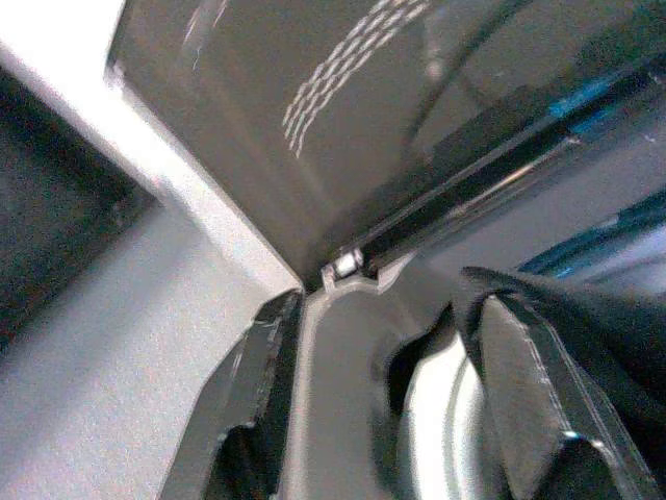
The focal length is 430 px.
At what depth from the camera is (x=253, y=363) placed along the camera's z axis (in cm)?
7.6

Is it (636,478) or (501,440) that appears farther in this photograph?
(501,440)

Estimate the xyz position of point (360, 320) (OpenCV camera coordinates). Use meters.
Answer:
(0.022, 0.062, 0.362)

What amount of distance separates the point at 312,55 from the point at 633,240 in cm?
29.2

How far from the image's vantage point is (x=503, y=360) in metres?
0.086

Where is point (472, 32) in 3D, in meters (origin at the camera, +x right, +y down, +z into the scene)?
(0.093, -0.146, 0.285)

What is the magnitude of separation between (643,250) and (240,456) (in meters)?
0.382

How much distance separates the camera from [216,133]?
1.105 ft

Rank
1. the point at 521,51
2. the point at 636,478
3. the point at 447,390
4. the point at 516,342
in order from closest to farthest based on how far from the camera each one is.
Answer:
1. the point at 636,478
2. the point at 516,342
3. the point at 521,51
4. the point at 447,390

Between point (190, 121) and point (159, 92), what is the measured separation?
0.099 ft

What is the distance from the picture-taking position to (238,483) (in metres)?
0.071

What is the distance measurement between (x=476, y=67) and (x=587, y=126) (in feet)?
0.310

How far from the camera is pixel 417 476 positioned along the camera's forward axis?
34.0 centimetres

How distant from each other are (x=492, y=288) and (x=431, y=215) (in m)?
0.264

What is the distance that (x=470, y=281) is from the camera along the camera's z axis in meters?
0.108

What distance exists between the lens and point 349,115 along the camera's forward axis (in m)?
0.318

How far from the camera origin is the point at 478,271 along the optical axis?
115 millimetres

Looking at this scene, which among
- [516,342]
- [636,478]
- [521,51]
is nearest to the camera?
[636,478]

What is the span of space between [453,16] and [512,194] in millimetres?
135

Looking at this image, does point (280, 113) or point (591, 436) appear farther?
point (280, 113)

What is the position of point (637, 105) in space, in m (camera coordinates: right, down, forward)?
(0.209, -0.098, 0.290)

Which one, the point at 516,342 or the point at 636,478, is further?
the point at 516,342

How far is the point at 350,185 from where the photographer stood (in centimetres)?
34.7
